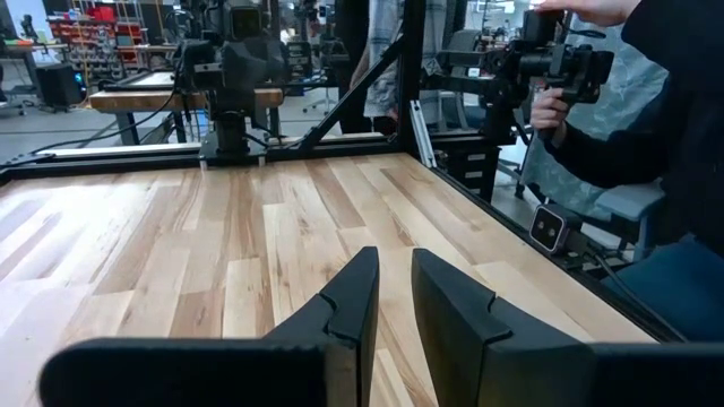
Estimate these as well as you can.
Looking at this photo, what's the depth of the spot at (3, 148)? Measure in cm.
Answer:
289.8 cm.
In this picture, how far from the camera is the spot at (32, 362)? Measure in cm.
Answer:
28.6 cm.
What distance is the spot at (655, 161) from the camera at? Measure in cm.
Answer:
60.6 cm.
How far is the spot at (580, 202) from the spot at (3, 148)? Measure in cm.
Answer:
419.6 cm.
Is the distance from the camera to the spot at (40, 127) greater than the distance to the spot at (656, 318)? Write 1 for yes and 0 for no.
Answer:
1
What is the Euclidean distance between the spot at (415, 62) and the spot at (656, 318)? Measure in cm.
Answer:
57.8 cm.
